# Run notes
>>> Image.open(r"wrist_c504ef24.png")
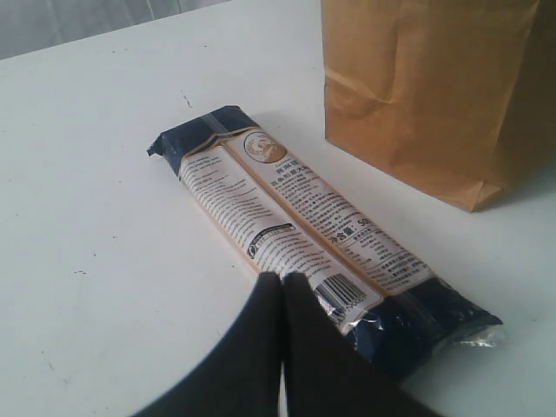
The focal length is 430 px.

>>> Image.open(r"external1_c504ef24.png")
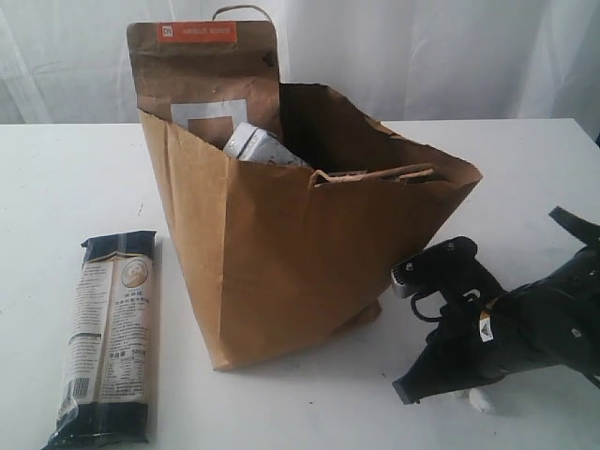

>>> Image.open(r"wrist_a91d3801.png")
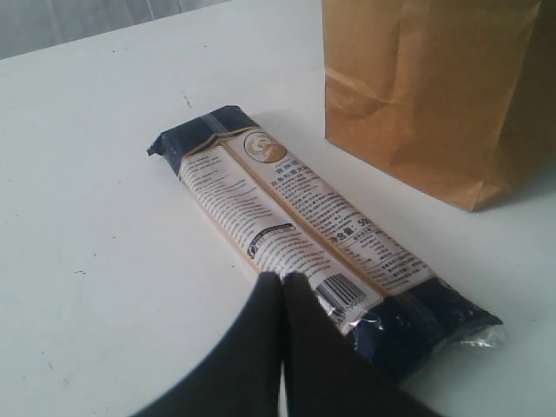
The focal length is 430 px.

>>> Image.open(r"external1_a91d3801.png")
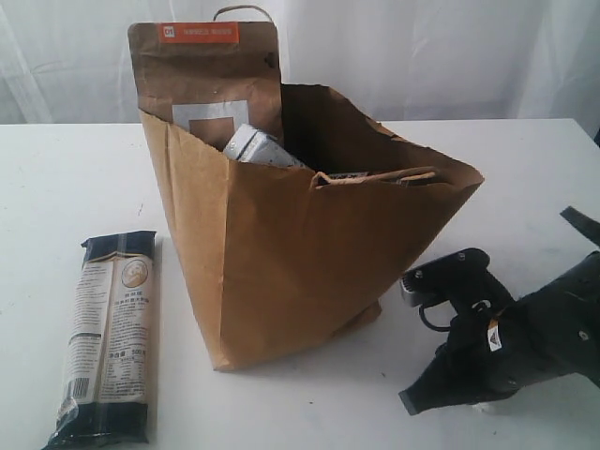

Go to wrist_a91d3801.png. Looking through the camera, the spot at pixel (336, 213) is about 278 mm away.
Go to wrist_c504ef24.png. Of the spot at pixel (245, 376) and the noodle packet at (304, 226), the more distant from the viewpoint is the noodle packet at (304, 226).
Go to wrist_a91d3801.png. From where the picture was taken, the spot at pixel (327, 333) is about 84 mm away.
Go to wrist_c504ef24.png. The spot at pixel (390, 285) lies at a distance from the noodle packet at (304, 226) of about 67 mm.
